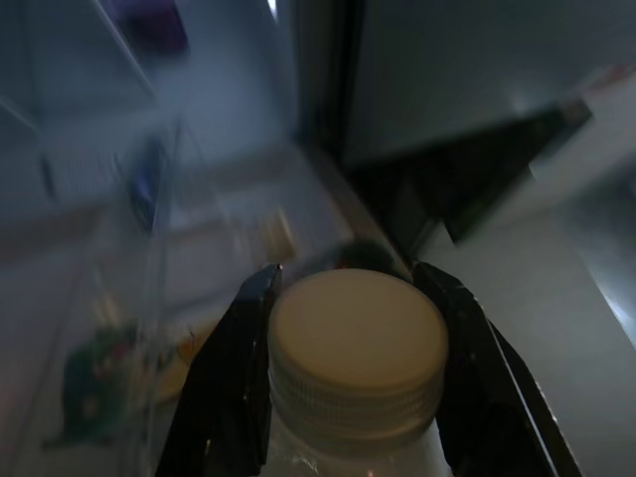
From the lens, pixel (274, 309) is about 3 inches away.
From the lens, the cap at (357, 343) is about 3 inches away.
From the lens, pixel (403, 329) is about 3 inches away.
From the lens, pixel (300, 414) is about 3 inches away.
